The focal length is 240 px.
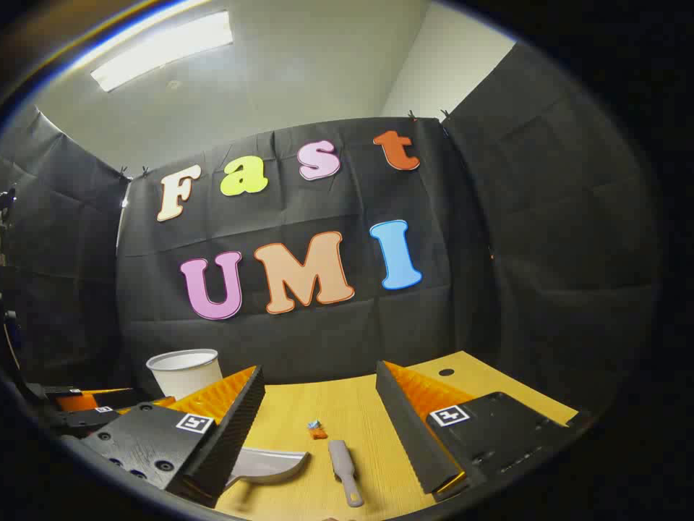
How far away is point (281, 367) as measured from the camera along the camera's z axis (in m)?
0.892

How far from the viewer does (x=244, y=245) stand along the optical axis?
3.252ft

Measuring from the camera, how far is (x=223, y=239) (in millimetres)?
989

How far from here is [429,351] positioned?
3.147 feet

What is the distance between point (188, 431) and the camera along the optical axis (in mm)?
49

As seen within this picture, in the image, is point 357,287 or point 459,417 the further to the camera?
point 357,287

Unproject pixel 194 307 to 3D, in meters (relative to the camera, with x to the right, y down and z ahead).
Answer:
(-0.693, 0.232, 0.912)

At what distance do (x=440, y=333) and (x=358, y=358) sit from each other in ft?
1.294

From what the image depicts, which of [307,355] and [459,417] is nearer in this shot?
[459,417]

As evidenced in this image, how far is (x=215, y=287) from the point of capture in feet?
3.092

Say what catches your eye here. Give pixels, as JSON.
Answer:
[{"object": "small broom", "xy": [345, 470]}]

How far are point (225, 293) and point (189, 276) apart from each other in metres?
0.216

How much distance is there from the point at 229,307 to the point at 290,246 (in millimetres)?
412

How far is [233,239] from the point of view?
0.994 meters

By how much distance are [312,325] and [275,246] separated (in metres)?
0.415

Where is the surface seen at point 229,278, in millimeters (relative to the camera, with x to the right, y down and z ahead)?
(-513, 84, 956)

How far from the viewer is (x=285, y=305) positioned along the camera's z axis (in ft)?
3.134

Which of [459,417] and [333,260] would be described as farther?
[333,260]
